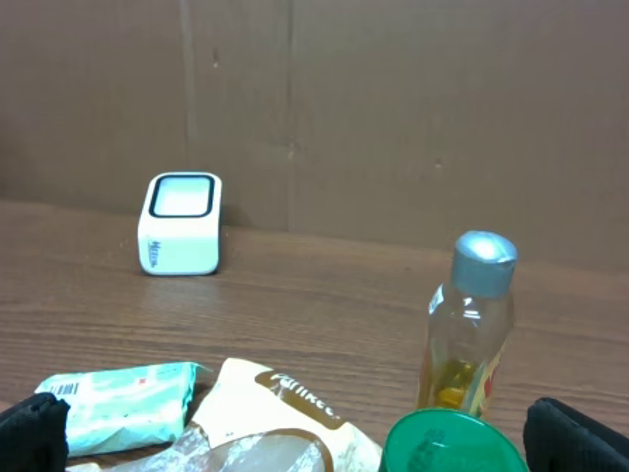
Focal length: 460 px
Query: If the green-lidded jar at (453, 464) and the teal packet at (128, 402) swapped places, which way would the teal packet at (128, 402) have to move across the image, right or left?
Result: right
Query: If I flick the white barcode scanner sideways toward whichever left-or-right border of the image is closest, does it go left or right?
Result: left
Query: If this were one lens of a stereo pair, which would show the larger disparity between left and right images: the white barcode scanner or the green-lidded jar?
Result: the green-lidded jar
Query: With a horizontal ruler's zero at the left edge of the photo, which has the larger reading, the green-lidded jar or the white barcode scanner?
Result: the green-lidded jar
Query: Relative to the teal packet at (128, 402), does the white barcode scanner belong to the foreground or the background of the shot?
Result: the background
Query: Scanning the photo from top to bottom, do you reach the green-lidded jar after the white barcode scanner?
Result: yes
